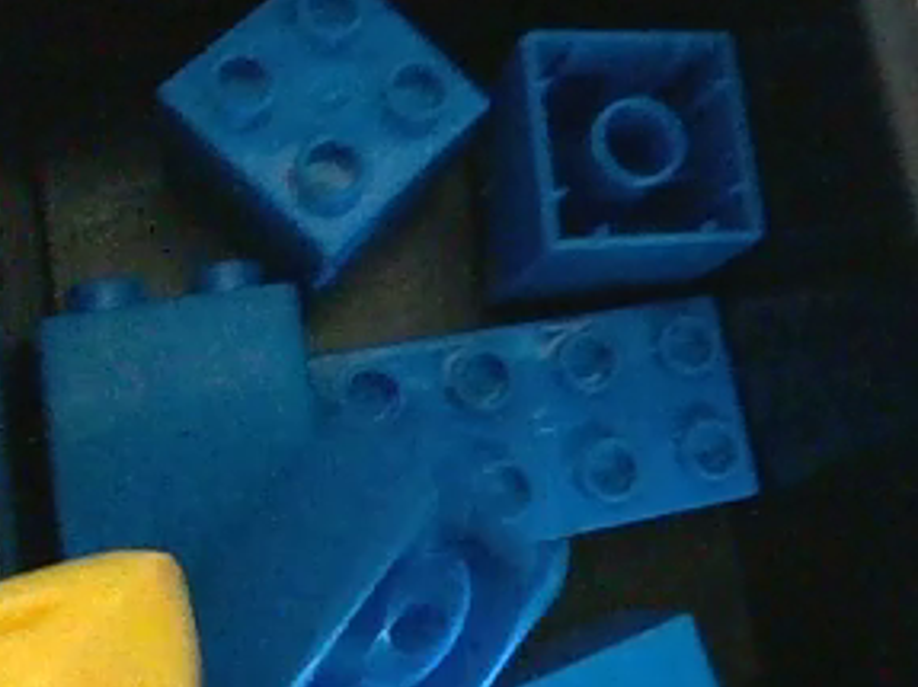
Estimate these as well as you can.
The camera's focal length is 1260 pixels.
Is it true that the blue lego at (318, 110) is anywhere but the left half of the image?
no

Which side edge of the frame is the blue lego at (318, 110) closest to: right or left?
left

